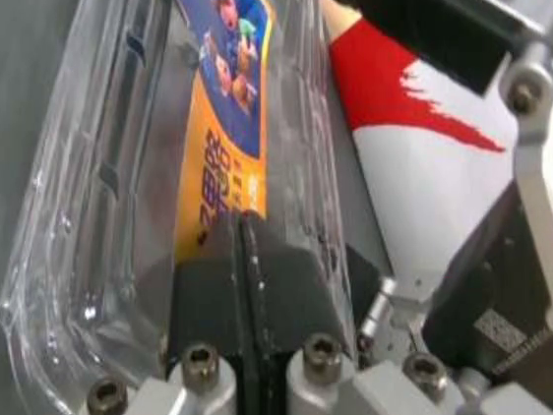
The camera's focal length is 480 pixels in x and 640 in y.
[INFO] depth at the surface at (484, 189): 32cm.
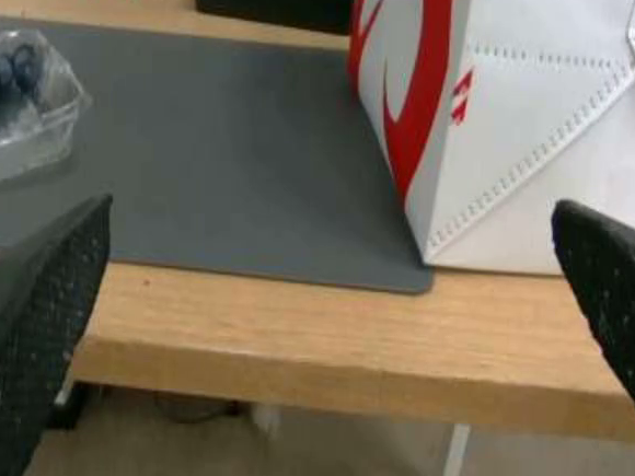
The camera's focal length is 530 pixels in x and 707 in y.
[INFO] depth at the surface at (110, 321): 25cm.
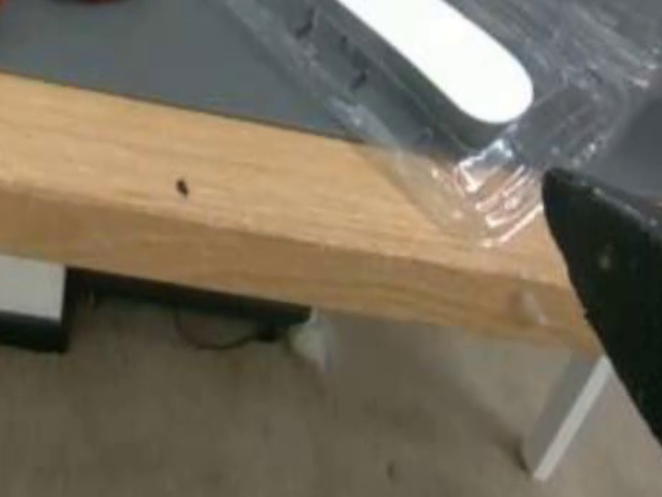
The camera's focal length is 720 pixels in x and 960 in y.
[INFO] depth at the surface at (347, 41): 30cm.
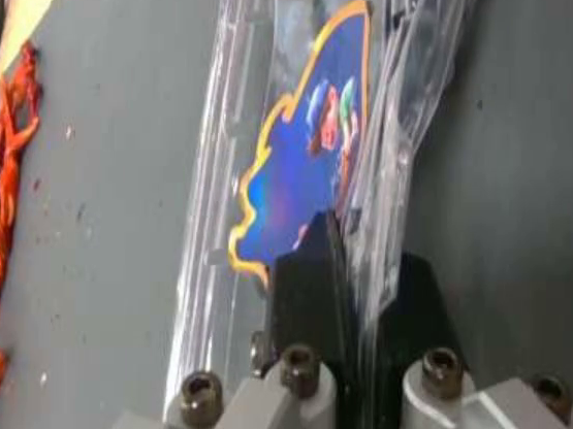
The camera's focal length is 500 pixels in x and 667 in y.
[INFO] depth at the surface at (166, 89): 28cm.
